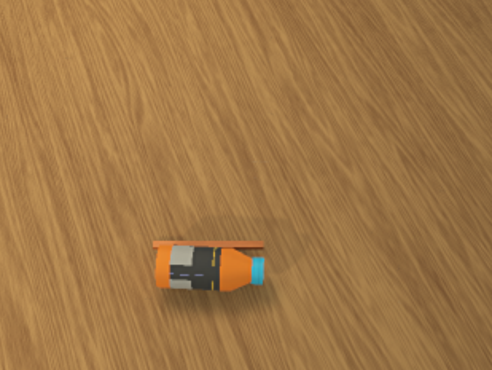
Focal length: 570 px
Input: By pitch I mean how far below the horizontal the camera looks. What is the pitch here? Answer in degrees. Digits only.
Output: 60
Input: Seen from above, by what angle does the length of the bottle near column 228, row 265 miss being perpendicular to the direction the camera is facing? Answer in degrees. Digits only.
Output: 3
